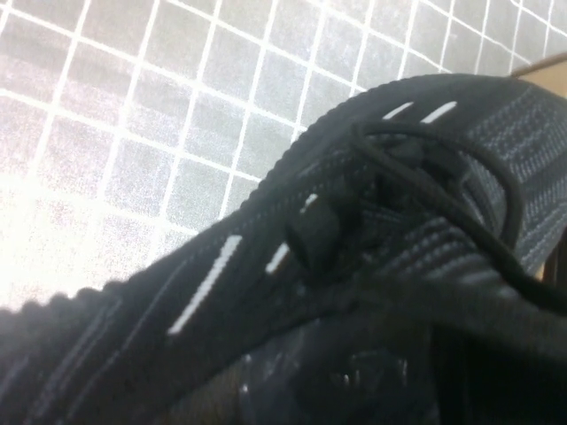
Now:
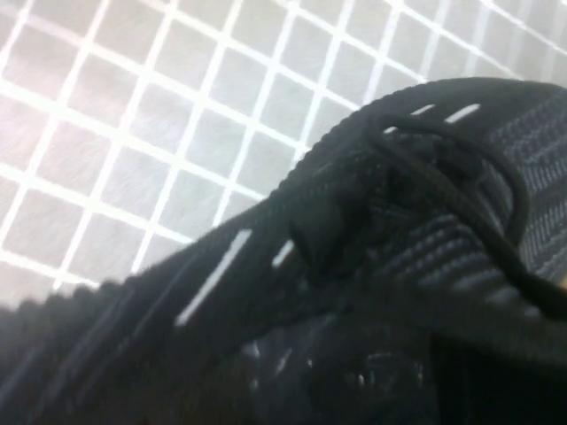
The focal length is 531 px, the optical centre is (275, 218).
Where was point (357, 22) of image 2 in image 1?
out of view
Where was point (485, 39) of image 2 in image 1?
out of view
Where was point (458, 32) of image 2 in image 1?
out of view
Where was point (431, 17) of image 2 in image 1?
out of view
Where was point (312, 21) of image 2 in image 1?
out of view
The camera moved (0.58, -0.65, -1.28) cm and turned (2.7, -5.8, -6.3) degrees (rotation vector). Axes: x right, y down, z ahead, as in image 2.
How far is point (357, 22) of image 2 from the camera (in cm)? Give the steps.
Same point in image 1: out of view, so can't triangulate
Depth by eye ~ 41.1 cm
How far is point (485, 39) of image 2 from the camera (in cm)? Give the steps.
Same point in image 1: out of view, so can't triangulate
Depth by eye ~ 44.6 cm
